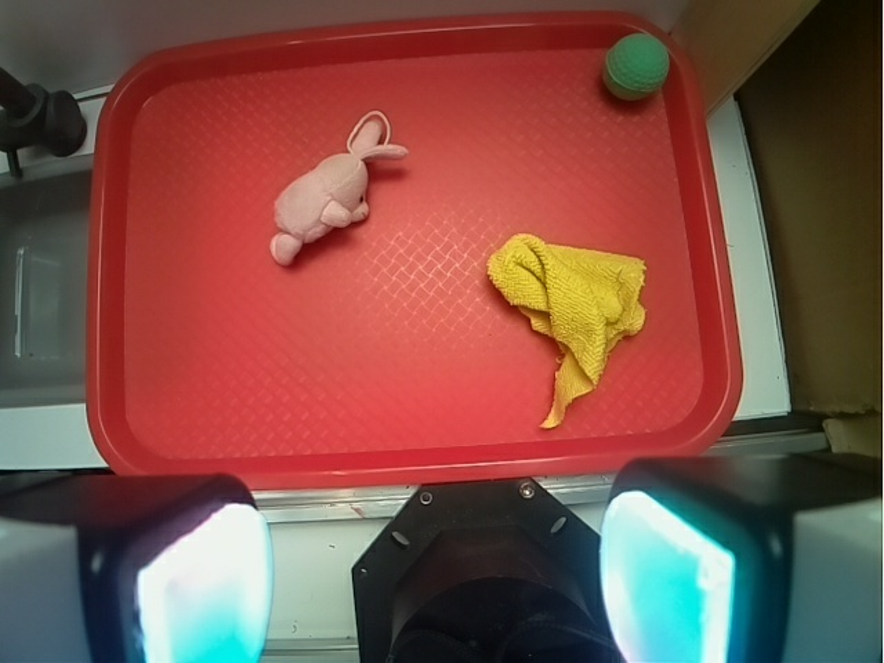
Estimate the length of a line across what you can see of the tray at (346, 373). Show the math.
True size ~ 43.8 cm
Opposite edges: (90, 270), (721, 234)
Size in the image = sqrt((721 - 90)**2 + (270 - 234)**2) = 632 px
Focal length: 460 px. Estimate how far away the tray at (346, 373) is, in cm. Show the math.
Depth = focal length * true size / size in the image = 460 * 43.8 / 632 = 31.9 cm
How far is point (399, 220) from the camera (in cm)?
31.9
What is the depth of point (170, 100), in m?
0.33
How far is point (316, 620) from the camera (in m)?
0.31
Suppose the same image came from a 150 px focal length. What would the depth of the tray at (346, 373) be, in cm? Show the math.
Depth = focal length * true size / size in the image = 150 * 43.8 / 632 = 10.4 cm
